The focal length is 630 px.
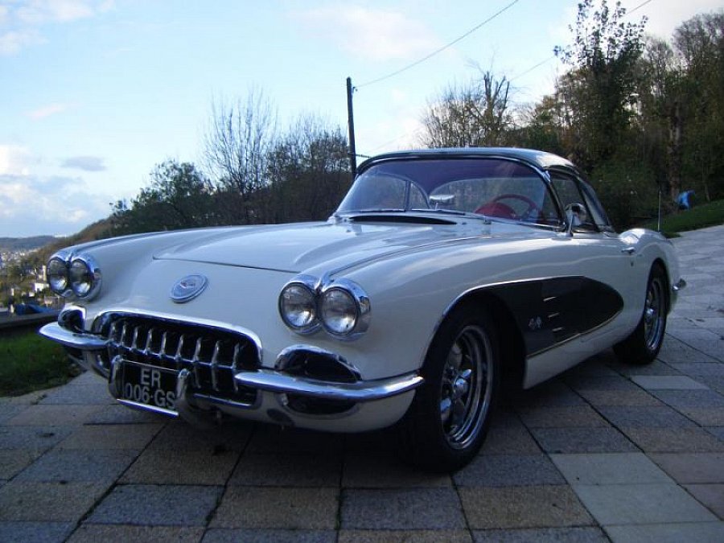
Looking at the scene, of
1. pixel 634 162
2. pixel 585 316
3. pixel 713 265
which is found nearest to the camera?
pixel 585 316

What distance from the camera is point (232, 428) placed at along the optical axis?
10.2 ft

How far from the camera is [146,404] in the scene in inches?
98.5

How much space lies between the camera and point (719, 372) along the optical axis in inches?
170

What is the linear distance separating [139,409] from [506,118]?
27.9m

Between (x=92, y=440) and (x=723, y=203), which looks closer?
(x=92, y=440)

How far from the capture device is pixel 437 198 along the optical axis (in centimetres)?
369

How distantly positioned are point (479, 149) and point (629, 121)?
15650 mm

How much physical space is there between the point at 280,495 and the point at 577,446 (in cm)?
143

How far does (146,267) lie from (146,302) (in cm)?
35

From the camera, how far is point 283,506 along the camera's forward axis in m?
2.31

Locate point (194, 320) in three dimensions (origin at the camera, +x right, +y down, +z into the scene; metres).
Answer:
(-0.63, 0.19, 2.39)

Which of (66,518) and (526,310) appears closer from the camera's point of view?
(66,518)

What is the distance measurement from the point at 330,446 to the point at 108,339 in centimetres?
107

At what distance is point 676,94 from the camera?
25000 millimetres

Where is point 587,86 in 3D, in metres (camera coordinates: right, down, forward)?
(5.94, -4.87, 16.67)

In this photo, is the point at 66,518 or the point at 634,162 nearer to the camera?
the point at 66,518

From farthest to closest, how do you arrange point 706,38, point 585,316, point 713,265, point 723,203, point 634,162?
point 706,38, point 634,162, point 723,203, point 713,265, point 585,316

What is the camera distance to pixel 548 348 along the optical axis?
3100mm

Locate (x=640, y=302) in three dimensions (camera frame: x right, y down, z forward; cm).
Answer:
(187, 21, 426)

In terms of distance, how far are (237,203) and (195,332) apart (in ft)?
56.0

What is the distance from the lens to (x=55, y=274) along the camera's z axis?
9.85ft

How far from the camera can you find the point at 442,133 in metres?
26.9
